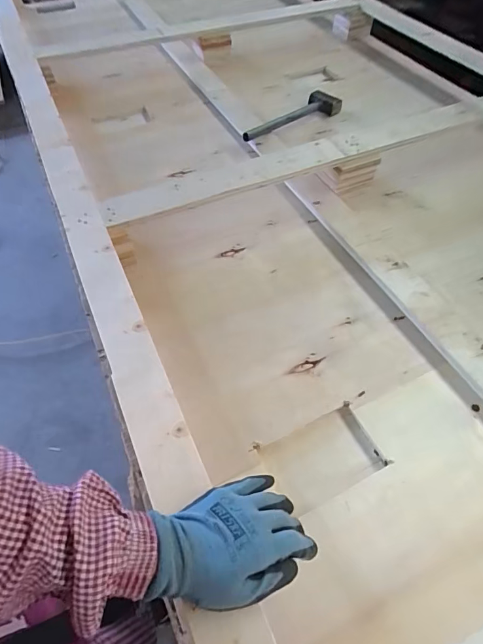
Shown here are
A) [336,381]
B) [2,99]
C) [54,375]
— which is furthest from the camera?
[2,99]

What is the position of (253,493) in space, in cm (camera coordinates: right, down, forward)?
(1.2, 17.0, 38.4)

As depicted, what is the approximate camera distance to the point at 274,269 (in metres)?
0.678

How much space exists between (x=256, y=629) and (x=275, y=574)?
0.140 feet

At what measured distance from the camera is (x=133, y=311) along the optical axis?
1.678 ft

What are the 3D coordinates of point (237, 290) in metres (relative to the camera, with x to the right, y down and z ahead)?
(-0.007, -0.053, 0.645)

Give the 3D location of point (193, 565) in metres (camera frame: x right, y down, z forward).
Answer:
(-0.039, 0.198, 0.315)

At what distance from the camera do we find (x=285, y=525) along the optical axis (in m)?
0.365

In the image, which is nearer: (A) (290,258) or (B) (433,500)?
(B) (433,500)

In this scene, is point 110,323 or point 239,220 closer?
point 110,323

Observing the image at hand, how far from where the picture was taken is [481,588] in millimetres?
401

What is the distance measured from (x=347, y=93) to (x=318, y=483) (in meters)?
1.176

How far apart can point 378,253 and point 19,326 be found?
55.37 inches

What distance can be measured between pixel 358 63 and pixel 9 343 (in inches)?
57.40

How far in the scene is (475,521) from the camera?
0.443m

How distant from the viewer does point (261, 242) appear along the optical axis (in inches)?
27.95

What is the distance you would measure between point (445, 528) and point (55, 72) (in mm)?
1272

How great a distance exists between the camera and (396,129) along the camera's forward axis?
777 mm

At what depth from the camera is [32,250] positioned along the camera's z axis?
5.605 ft

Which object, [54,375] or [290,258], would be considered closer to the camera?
[290,258]

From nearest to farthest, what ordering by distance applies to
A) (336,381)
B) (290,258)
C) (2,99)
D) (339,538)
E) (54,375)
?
(339,538) → (336,381) → (290,258) → (54,375) → (2,99)

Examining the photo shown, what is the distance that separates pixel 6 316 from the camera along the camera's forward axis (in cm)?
161.5

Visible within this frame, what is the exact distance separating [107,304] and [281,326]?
0.259 metres
